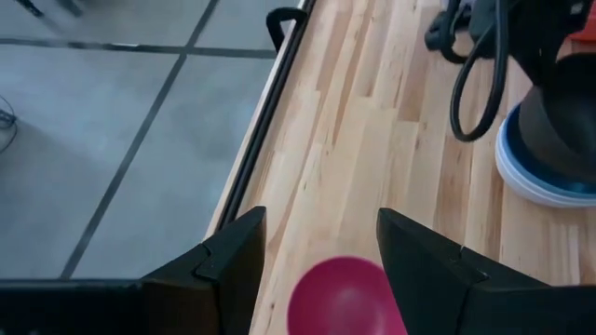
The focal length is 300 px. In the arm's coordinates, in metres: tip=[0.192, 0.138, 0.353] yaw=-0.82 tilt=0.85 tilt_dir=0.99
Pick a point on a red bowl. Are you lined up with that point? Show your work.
Red bowl: at (342, 301)
Going straight down, the gripper lands at: (376, 295)
Offset right in the image ≈ -0.046 m
Offset up in the image ≈ -0.006 m
Image right, in the arm's axes = (cos(yaw), sin(yaw)) = (cos(-0.82), sin(-0.82)) = (0.682, -0.731)
Image up, in the arm's axes = (-sin(yaw), cos(yaw)) = (0.731, 0.682)
Move = offset right * image right + offset up * image up = -0.046 * (0.682, -0.731) + (-0.006) * (0.731, 0.682) = (-0.036, 0.030) m
Target = tip + move = (0.192, 0.138) + (-0.036, 0.030) = (0.156, 0.168) m
Distance to move = sqrt((-0.036)^2 + 0.030^2) = 0.047 m
Lined up (within 0.02 m)? 0.047 >= 0.02, so no
